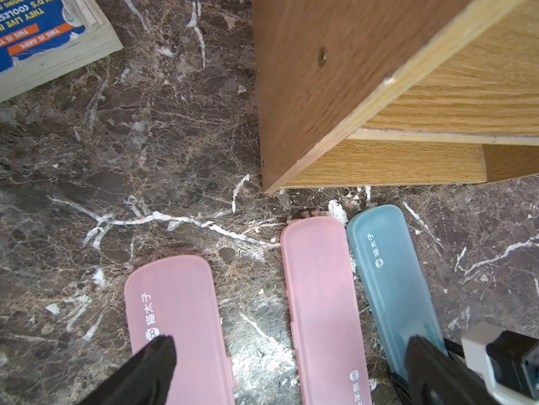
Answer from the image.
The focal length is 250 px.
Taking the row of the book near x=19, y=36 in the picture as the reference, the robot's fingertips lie below it.
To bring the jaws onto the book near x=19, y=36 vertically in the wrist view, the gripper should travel 4.5 inches up.
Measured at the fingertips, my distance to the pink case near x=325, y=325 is 7.3 inches.
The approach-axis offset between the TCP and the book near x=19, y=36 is 6.9 inches.
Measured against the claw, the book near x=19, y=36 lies left.
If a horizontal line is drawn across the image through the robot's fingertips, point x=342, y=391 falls below it.
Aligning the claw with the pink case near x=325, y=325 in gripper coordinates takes 1.5 inches right and 5.3 inches down.
